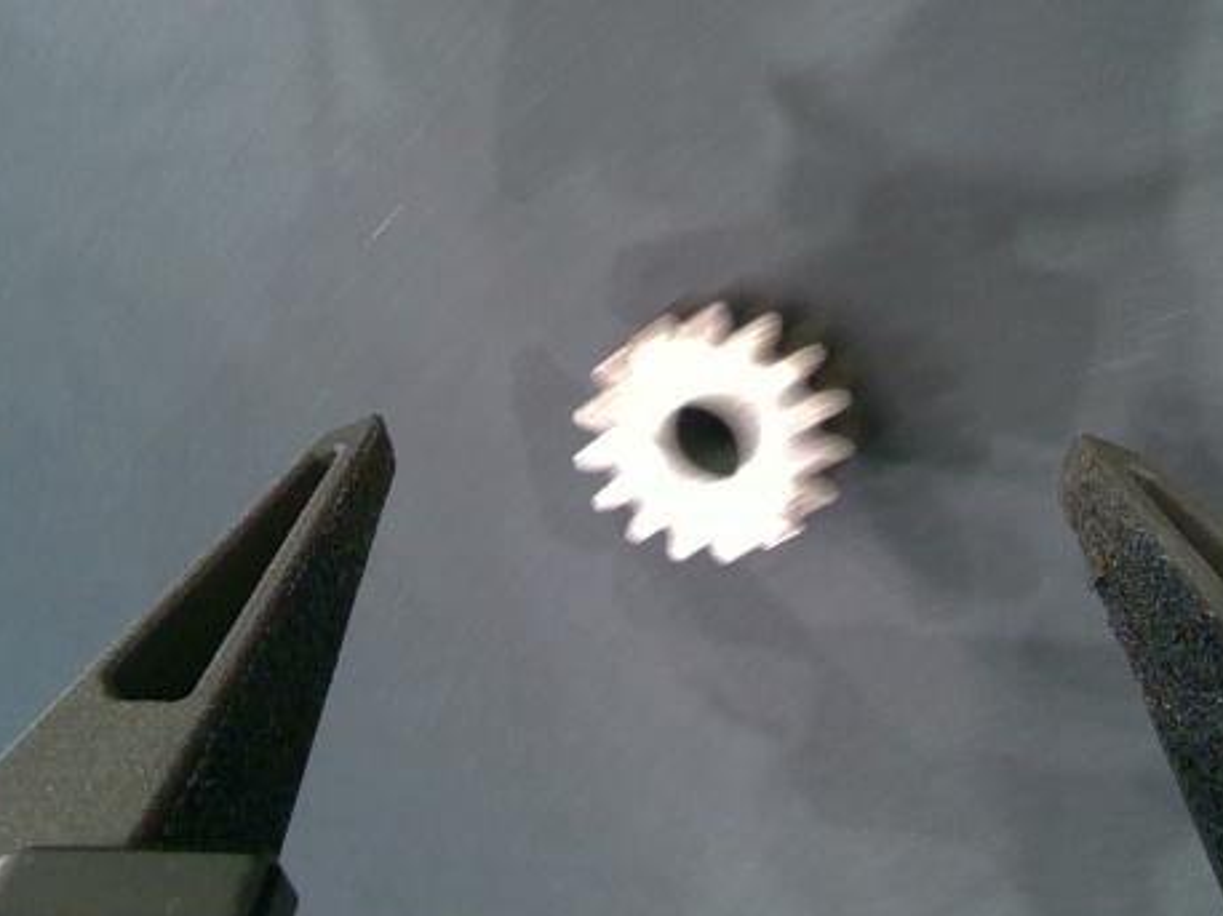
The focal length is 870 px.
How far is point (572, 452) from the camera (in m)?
0.177
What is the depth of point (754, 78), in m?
0.141
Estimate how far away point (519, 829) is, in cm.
22.5
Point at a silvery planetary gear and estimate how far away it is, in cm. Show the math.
Location: (703, 372)
Edge pixels: (657, 322), (769, 547)
Size in the image = sqrt((769 - 657)**2 + (547 - 322)**2) = 251 px
Real size ~ 4.2 cm
Depth = focal length * real size / size in the image = 870 * 4.2 / 251 = 14.6 cm
